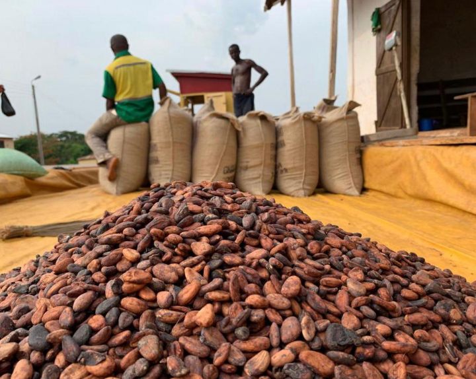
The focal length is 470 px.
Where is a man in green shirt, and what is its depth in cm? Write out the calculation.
Location: (123, 99)
Opposite edges: (108, 178), (136, 57)
Apparent size = sqrt((136 - 108)^2 + (178 - 57)^2) = 124 px
Physical size: about 120.6 cm
Depth = focal length * physical size / apparent size = 470 * 120.6 / 124 = 457.1 cm
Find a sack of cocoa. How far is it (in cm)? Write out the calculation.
Location: (340, 148)
Opposite edges: (332, 100), (344, 194)
Apparent size = sqrt((344 - 332)^2 + (194 - 100)^2) = 95 px
Physical size: about 92.5 cm
Depth = focal length * physical size / apparent size = 470 * 92.5 / 95 = 457.6 cm
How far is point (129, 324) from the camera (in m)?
2.159
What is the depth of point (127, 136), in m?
4.442
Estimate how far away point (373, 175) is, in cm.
448.2
